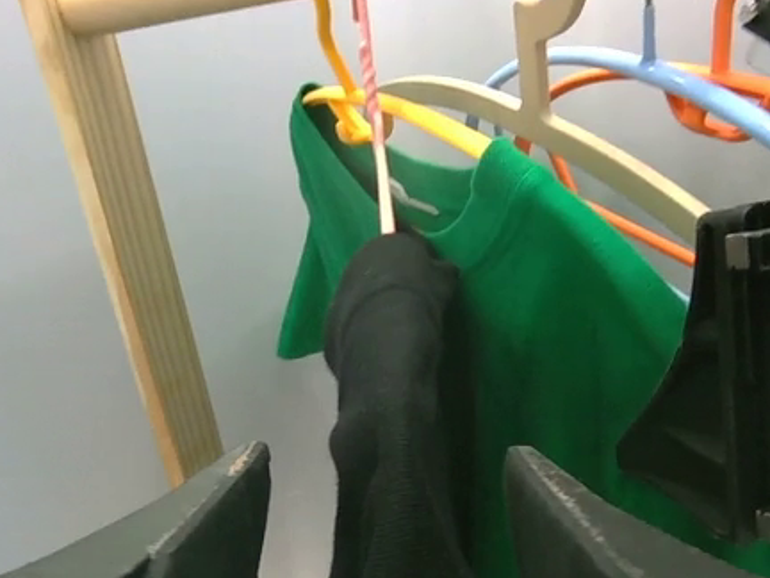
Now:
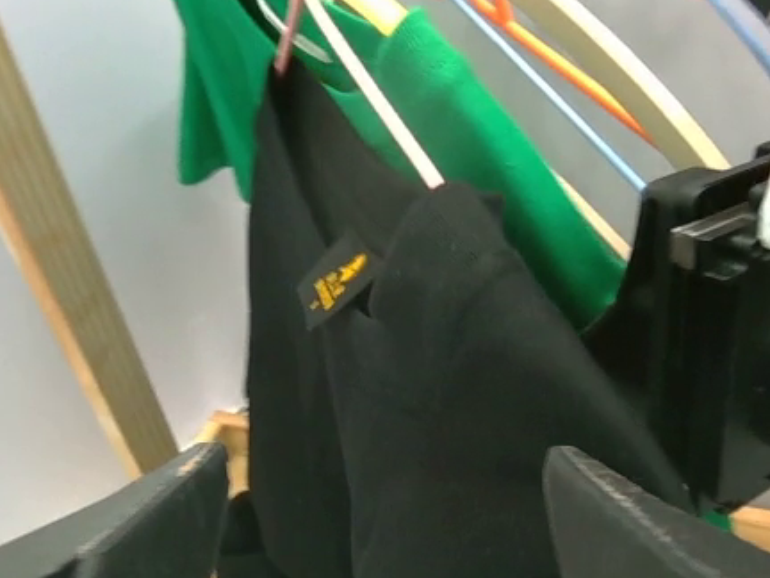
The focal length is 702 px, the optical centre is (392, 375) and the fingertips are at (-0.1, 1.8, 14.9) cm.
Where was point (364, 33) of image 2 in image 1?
[462, 177]
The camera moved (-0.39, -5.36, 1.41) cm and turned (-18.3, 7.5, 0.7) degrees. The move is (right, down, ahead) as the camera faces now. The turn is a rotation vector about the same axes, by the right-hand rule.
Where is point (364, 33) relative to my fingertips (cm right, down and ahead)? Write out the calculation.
Match in image 1: (462, 177)
Lens distortion: small
Corrected for the turn = (462, 177) rotated by (18.3, -7.5, -0.7) degrees = (369, -98)
Parallax in y = -98 - 33 = -131 px
Pixels from centre = -98 - 375 = -473 px
Depth = (focal length * move down - pixels from centre * move ahead) / parallax = (702 * (-5.36) - (-473) * 1.41) / (-131) = (-3762.72 - (-666.93)) / (-131) = -3095.79 / (-131) = 23.6 cm
Right of the camera = (x - centre x) * depth / focal length = (364 - 392) * 23.6 / 702 = -0.9 cm
Down from the camera = (y - centre y) * depth / focal length = (33 - 375) * 23.6 / 702 = -11.5 cm
Offset = (right, down, depth) - fingertips = (-0.9, -11.5, 23.6) - (-0.1, 1.8, 14.9) = (-0.8, -13.3, 8.7) cm
Between the fingers? no
